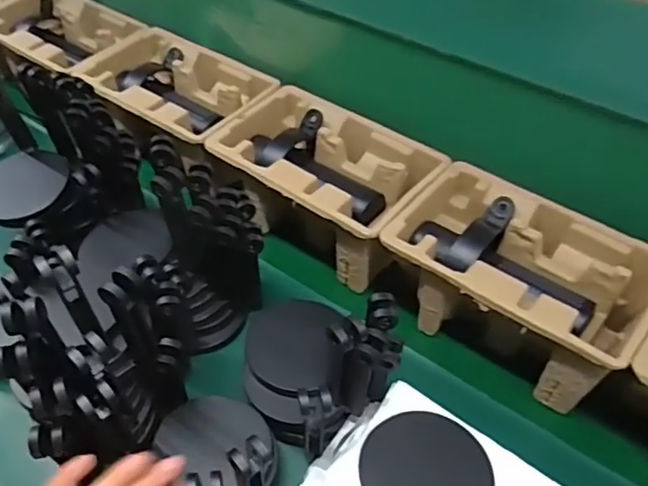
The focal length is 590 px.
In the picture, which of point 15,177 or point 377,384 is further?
point 15,177

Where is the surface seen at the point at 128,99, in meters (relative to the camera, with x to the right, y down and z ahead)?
(-0.234, -0.168, 0.693)

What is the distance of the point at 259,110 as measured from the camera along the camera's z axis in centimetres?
68.4

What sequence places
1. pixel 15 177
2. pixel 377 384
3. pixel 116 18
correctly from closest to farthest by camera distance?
pixel 377 384 < pixel 15 177 < pixel 116 18

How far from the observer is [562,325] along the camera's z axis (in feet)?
1.612

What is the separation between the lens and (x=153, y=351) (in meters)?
0.442

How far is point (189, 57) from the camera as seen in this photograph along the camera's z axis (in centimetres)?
76.5

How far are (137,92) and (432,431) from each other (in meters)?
0.518

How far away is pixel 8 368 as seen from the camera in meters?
0.354

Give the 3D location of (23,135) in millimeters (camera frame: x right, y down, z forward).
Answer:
(-329, -116, 622)

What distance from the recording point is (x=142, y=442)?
0.461 meters

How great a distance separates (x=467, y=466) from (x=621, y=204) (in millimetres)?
644

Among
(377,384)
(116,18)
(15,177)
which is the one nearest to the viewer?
(377,384)

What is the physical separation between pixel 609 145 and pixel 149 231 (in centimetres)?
70.9

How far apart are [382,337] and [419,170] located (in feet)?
0.873

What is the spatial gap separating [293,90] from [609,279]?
388 mm

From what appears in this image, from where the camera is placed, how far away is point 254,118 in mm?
678

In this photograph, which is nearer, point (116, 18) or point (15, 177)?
point (15, 177)

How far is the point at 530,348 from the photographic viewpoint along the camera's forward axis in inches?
22.59

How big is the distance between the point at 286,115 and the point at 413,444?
0.417 m

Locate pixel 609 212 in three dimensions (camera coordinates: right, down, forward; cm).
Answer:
(43.0, -4.2, 95.6)

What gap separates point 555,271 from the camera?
0.579 m
